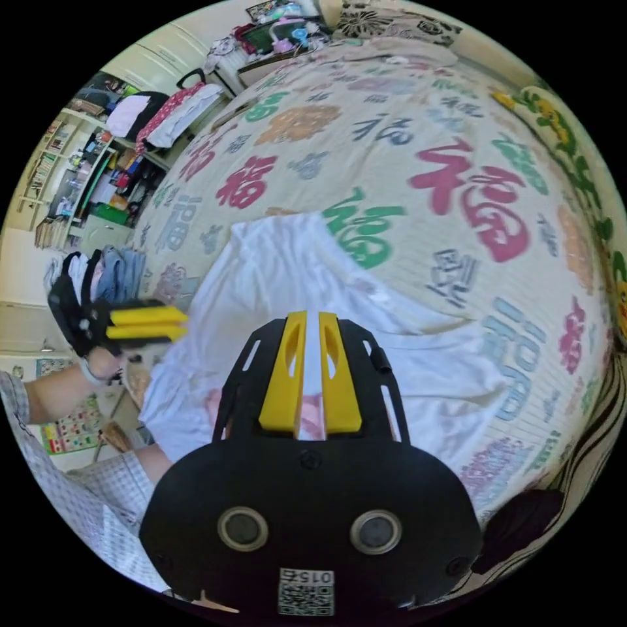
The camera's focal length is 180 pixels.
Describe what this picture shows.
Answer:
A fisheye view shows black grippers with yellow jaws over a white garment spread on a bed with colorful Chinese characters on its cover, with cluttered shelves in the background.
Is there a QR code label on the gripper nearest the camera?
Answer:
Yes, there is a QR code label on it.
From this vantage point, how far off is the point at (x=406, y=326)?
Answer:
176 millimeters
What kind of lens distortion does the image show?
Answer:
Strong circular fisheye distortion
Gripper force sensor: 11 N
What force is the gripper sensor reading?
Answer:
The gripper force sensor reads 11 N.
